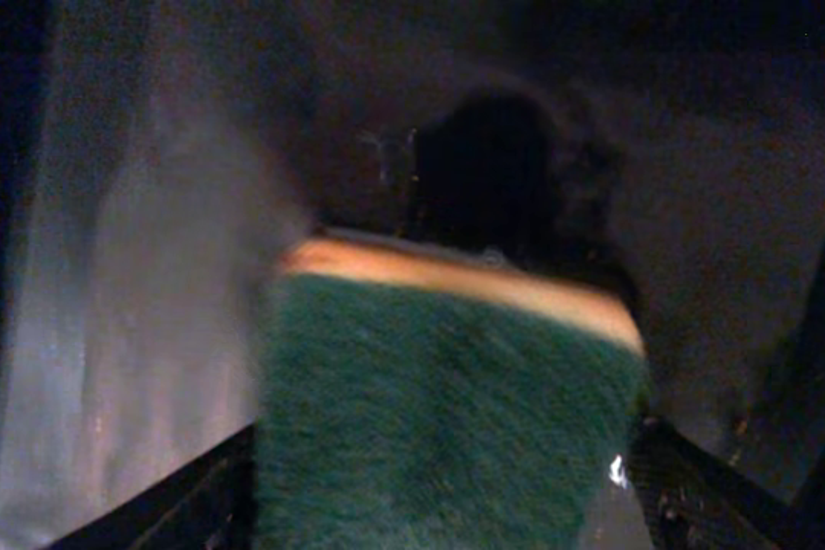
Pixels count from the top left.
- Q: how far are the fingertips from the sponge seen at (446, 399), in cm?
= 2.1
